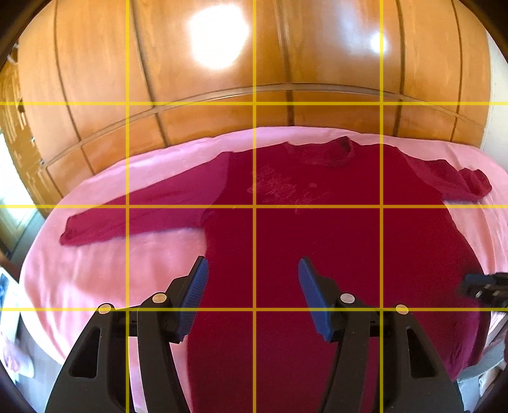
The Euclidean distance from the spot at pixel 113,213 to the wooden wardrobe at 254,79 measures 18.4 inches.
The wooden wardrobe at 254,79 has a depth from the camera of 17.3 inches.
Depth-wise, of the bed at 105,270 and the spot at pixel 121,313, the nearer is the spot at pixel 121,313.
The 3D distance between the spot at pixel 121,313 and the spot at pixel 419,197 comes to 15.8 inches.
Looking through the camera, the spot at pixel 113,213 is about 12.2 inches away.
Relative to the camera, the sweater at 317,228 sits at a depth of 9.4 inches.
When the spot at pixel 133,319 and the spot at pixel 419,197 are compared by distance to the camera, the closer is the spot at pixel 133,319.
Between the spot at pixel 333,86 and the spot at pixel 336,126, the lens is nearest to the spot at pixel 333,86.
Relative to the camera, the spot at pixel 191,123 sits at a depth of 20.6 inches.
